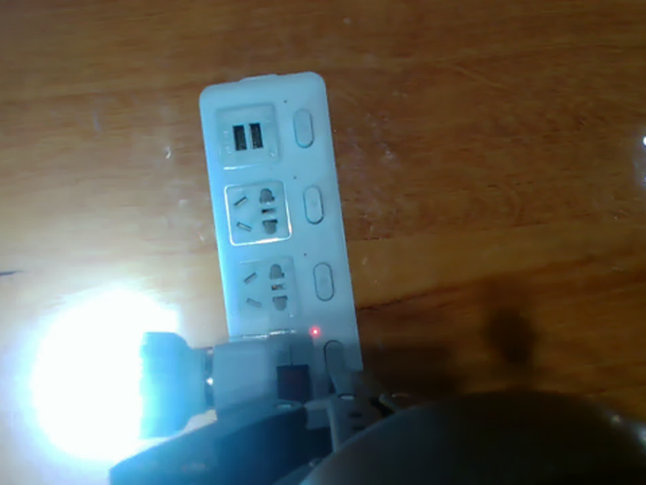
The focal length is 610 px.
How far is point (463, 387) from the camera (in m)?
0.354
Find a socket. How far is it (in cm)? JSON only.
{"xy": [256, 202], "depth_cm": 33.0}
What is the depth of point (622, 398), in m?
0.350
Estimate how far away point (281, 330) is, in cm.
32.7
